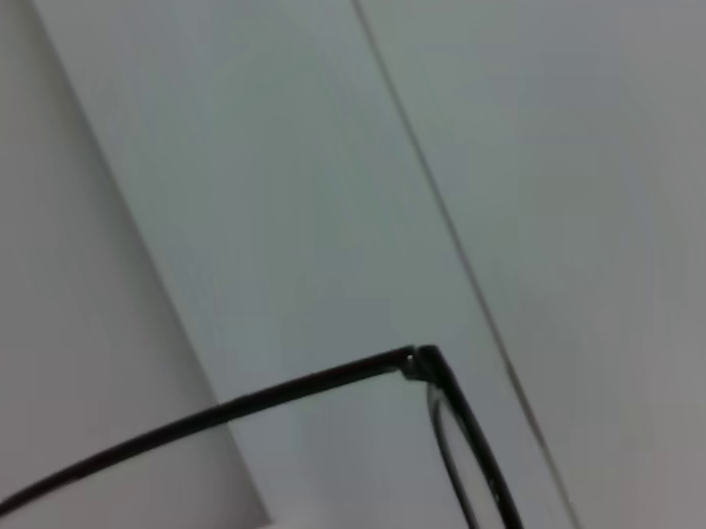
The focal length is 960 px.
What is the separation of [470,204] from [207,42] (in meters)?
0.22

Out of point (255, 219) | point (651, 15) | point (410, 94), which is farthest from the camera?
point (255, 219)

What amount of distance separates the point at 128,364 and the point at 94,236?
0.11 meters

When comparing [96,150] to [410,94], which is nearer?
[410,94]

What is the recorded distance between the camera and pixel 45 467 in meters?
0.78

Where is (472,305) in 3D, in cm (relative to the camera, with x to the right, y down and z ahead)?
(6.8, 2.3, 55.0)

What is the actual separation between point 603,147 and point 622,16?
0.201ft

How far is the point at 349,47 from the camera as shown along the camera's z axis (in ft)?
1.73

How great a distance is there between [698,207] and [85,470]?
0.55 metres

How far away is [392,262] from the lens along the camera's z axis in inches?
23.02

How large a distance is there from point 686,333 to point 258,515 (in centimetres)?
53.7

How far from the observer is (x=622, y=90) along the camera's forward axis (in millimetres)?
415

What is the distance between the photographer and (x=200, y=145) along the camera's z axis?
26.88 inches

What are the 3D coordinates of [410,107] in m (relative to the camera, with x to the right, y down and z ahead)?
(0.031, -0.084, 0.514)

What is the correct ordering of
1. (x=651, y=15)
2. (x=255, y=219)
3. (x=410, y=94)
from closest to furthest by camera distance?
(x=651, y=15), (x=410, y=94), (x=255, y=219)

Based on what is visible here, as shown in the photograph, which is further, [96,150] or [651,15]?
[96,150]

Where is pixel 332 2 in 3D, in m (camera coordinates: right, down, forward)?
(-0.011, -0.143, 0.521)

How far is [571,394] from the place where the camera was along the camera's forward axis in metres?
0.52

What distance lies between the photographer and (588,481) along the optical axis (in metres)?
0.54

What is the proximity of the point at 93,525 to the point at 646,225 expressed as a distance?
1.805 ft

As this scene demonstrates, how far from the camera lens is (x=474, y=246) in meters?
0.53

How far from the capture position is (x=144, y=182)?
766mm

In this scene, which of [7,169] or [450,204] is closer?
[450,204]
